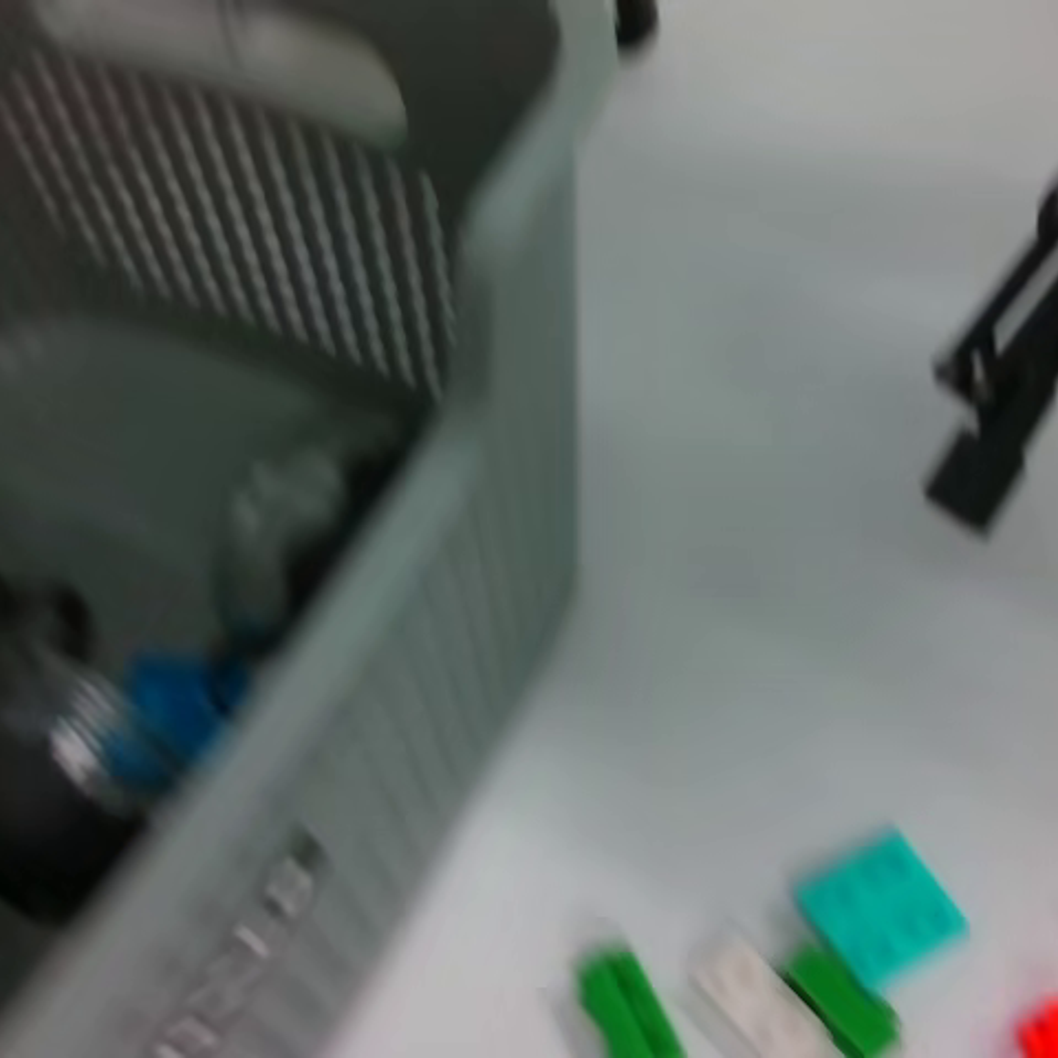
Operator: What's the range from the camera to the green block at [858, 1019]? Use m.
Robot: 0.313
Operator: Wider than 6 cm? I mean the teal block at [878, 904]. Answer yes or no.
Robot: no
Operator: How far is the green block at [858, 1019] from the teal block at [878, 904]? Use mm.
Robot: 29
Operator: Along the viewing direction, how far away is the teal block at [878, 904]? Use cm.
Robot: 32.9
